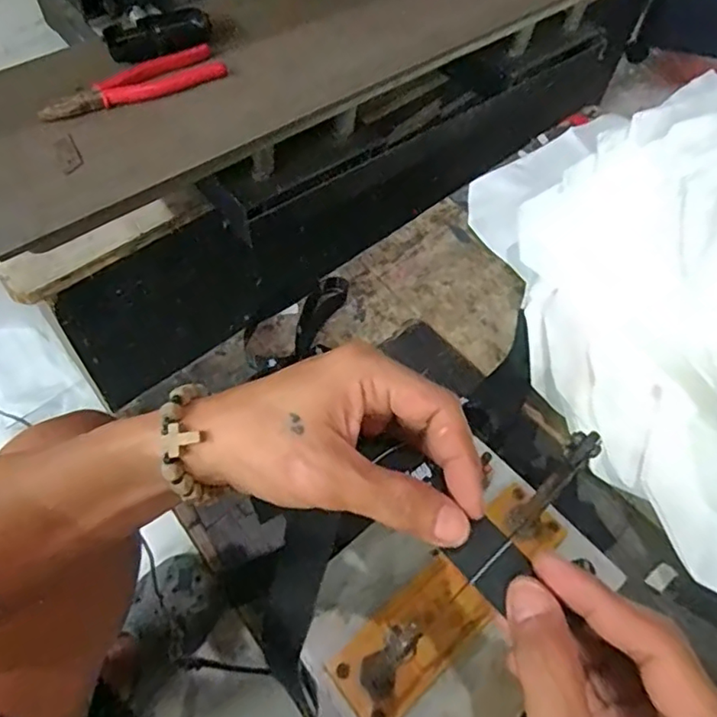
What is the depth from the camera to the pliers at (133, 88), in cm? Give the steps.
Edges: (38, 116), (218, 60)
Real size across the view ~ 18.5 cm
Size in the image = sqrt((218 - 38)**2 + (116 - 60)**2) = 189 px
Focal length ~ 570 px
Depth = focal length * real size / size in the image = 570 * 18.5 / 189 = 55.8 cm
